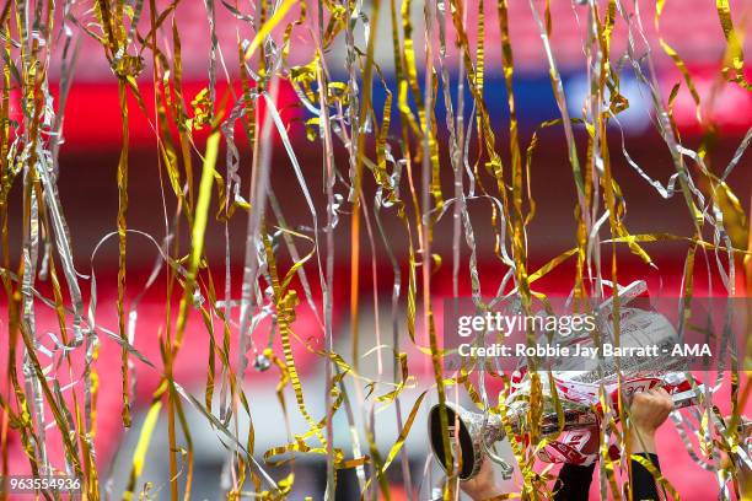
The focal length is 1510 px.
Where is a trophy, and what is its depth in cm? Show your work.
Position in the image: (570, 398)
Edges: (438, 457), (676, 339)
Span in the image = sqrt((676 - 438)^2 + (457 - 339)^2) = 266 px
Actual span: about 42.0 cm
Distance from the camera = focal length * actual span / span in the image = 1510 * 42.0 / 266 = 238.4 cm
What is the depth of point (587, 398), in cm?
236.7
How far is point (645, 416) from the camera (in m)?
2.625
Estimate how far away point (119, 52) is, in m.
1.854
